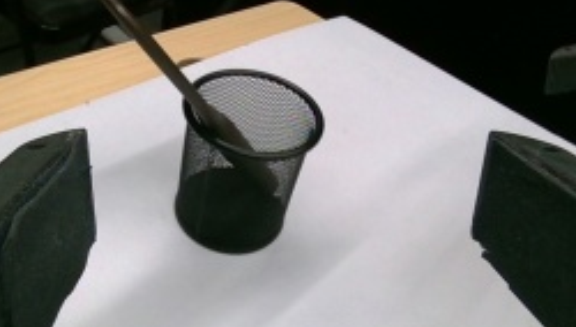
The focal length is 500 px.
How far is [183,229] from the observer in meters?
0.357

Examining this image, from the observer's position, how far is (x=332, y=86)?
1.795ft

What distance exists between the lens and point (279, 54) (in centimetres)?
57.1

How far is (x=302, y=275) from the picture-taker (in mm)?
354

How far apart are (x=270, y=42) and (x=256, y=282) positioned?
332 millimetres

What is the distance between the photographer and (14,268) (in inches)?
2.76

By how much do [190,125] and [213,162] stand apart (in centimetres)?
2.6

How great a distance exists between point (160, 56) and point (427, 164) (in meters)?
0.327

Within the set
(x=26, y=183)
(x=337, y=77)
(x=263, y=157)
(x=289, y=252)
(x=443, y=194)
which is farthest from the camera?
(x=337, y=77)

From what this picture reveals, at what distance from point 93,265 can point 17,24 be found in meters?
0.816

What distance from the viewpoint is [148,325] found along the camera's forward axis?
0.980 feet

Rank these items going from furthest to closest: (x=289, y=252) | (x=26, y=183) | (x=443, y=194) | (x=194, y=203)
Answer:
(x=443, y=194)
(x=289, y=252)
(x=194, y=203)
(x=26, y=183)

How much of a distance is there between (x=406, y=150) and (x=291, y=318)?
22.9 centimetres

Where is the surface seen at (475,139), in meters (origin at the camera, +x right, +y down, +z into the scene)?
(0.195, -0.025, 0.536)

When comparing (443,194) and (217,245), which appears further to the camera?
(443,194)

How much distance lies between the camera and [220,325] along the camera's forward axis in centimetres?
31.0

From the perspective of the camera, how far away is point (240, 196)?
1.035 ft

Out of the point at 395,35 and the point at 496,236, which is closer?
the point at 496,236

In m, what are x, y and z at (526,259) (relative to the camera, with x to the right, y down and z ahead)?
(0.043, 0.017, 0.094)

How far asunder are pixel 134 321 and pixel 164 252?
0.054 m

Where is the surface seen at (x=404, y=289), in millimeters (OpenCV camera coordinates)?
(83, 90, 367)

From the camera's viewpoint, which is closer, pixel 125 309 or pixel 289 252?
pixel 125 309

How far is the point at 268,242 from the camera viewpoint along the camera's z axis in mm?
363
